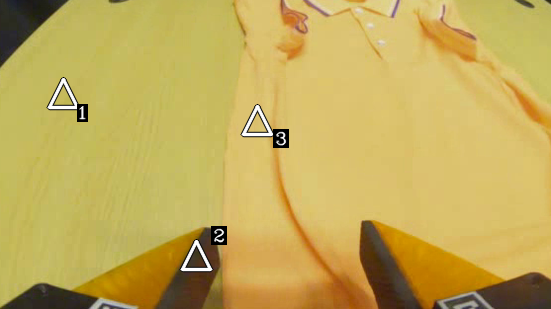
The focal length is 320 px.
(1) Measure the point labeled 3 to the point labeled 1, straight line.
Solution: 22.7 centimetres.
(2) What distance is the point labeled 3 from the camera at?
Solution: 26.5 centimetres.
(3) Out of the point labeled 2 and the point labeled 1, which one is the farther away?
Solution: The point labeled 1.
